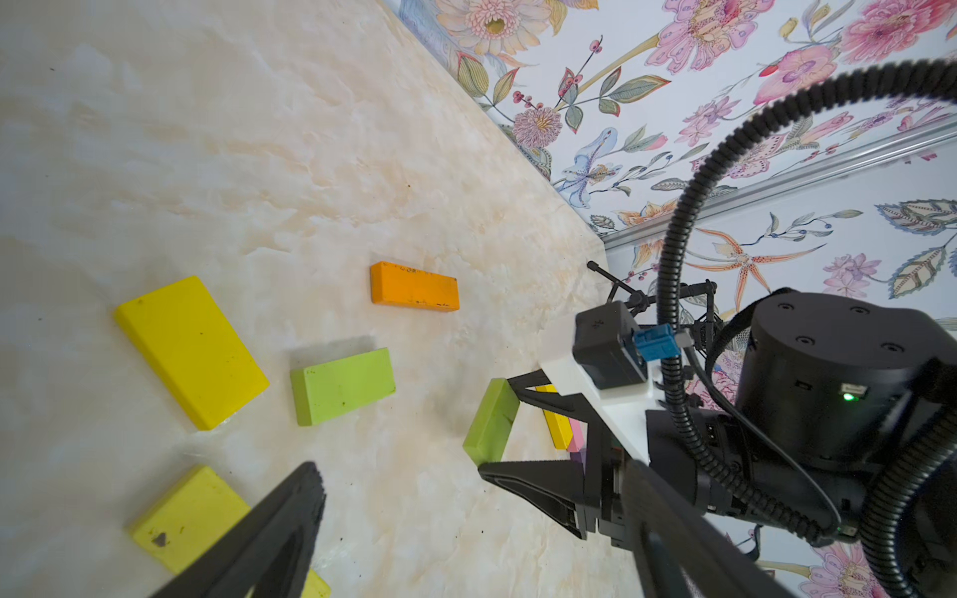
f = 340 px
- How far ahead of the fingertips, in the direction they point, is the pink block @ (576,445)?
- Around 24.3 cm forward.
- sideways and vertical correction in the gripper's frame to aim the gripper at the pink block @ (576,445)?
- It's 13.4 cm right and 27.7 cm down in the gripper's frame.
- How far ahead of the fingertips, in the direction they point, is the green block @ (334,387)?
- Around 8.9 cm forward.
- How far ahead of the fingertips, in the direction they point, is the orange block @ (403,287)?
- Around 16.7 cm forward.
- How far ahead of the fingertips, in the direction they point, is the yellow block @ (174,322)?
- Around 6.2 cm forward.
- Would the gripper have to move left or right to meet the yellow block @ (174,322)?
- Left for the yellow block @ (174,322).
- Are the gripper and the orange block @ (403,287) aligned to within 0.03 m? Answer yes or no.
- No
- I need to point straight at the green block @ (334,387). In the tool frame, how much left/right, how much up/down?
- Move 8.2 cm left and 4.7 cm down.
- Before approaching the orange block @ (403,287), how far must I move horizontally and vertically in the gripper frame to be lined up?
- You'd move 5.3 cm left and 2.5 cm down.
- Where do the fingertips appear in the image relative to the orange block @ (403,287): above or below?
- In the image, the fingertips are below the orange block @ (403,287).
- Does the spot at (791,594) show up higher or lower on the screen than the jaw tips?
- In the image, the spot at (791,594) appears lower than the jaw tips.
